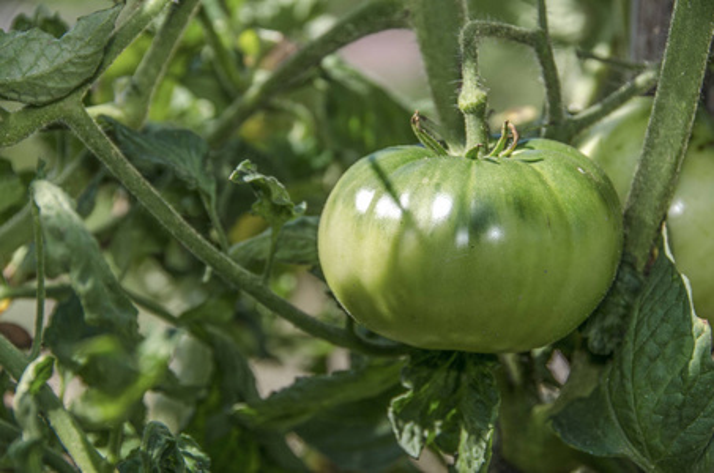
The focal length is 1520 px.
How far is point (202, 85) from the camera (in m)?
0.653
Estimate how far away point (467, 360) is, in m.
0.467
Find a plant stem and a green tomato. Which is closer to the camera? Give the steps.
Plant stem: at (200, 243), depth: about 45.3 cm
Green tomato: at (470, 245), depth: about 40.4 cm
Compare the depths: 40.4 < 45.3
Answer: green tomato
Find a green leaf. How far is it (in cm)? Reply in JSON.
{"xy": [319, 396], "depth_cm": 49.9}
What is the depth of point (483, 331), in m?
0.415
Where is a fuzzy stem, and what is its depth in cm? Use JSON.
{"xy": [40, 281], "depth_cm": 43.2}
